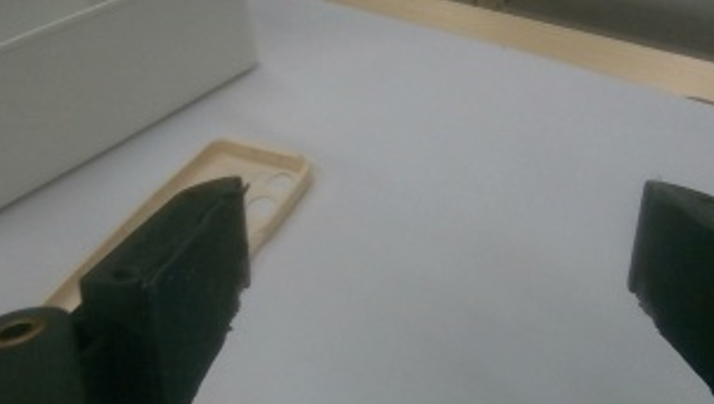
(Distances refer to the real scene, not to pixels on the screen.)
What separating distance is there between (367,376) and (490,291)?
0.072 m

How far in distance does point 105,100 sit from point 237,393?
22.2 centimetres

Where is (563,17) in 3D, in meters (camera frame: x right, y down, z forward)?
(0.774, -0.689, 1.831)

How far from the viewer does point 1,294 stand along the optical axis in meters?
0.288

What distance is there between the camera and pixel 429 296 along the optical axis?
0.829ft

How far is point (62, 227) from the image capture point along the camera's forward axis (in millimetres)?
319

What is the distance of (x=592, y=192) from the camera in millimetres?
286

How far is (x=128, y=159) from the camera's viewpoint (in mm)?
359

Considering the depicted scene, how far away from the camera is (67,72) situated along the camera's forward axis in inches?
12.65

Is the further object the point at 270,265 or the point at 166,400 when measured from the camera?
the point at 270,265

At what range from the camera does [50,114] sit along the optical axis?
0.326 metres

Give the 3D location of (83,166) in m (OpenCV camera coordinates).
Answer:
(-0.184, -0.025, 0.359)

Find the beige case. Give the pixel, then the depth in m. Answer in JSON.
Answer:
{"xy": [228, 164], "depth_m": 0.343}

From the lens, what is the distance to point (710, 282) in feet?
0.247

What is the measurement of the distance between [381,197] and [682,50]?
1.737 metres

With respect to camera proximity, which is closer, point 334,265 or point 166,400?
point 166,400

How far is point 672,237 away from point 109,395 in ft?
0.289

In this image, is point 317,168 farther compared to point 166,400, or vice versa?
point 317,168
